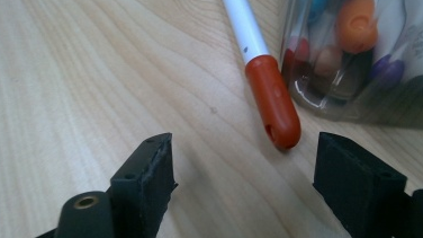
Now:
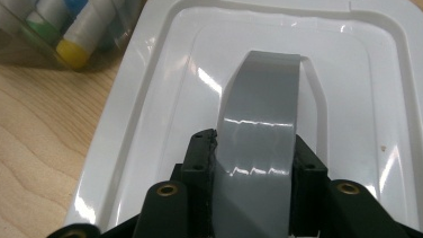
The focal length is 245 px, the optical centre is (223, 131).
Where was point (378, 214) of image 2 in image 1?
on the gripper
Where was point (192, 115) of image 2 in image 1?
out of view
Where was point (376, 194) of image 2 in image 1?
out of view
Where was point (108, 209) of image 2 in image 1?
out of view
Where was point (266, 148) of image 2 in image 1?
out of view
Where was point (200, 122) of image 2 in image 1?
out of view
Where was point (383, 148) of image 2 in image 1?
out of view
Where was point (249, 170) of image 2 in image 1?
out of view
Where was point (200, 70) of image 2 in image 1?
out of view
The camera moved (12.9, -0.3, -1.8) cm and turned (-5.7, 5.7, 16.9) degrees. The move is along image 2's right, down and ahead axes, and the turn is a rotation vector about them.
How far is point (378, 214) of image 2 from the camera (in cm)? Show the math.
Match in image 1: it moves with the camera, so can't triangulate
Depth by eye ~ 5.9 cm
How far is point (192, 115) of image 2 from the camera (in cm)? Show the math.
Match in image 1: out of view, so can't triangulate
Depth by eye ~ 12.3 cm
